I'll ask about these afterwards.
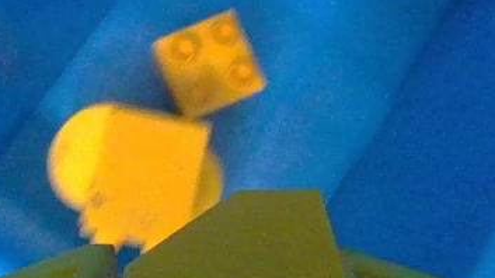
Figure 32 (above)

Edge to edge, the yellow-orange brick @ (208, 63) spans 3cm.
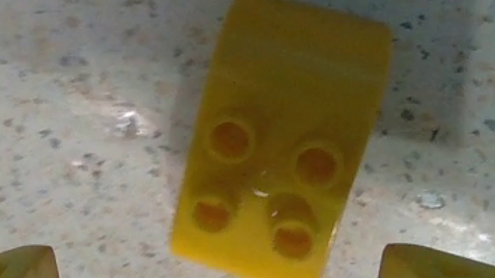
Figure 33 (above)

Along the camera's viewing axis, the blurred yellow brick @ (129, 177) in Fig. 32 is 17cm out.
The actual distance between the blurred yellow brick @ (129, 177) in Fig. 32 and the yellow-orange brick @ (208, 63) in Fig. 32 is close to 5cm.
